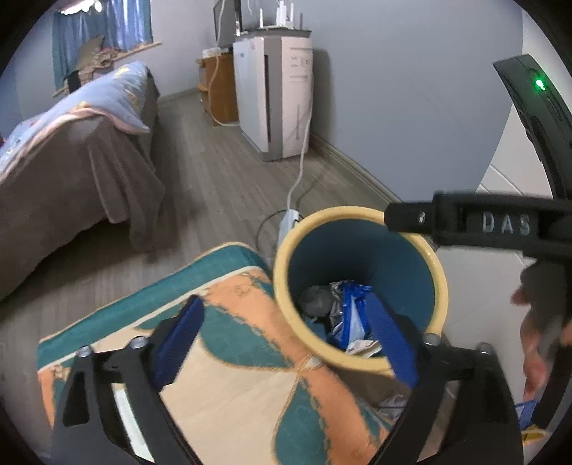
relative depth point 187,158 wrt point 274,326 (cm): 75
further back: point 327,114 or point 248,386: point 327,114
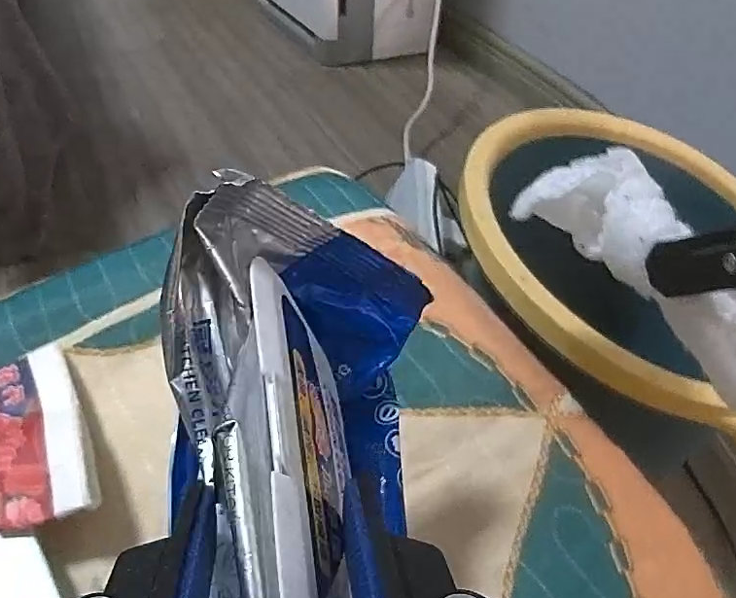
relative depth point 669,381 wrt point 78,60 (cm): -77
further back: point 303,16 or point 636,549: point 303,16
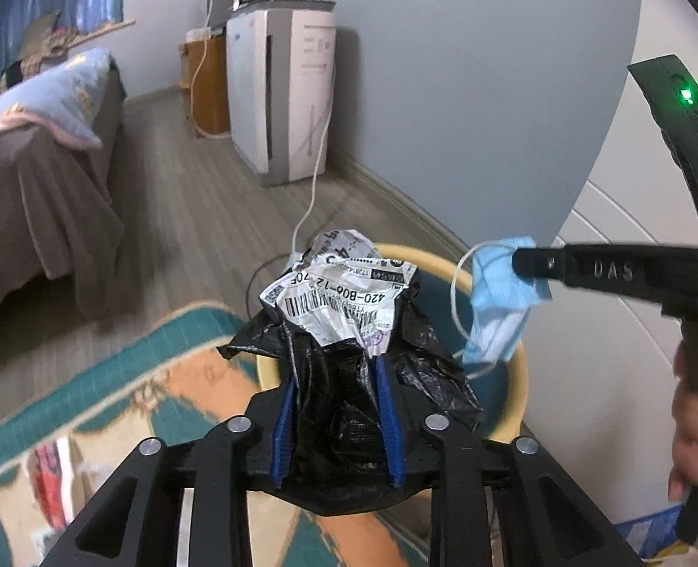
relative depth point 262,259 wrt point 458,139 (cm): 11
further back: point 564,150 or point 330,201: point 330,201
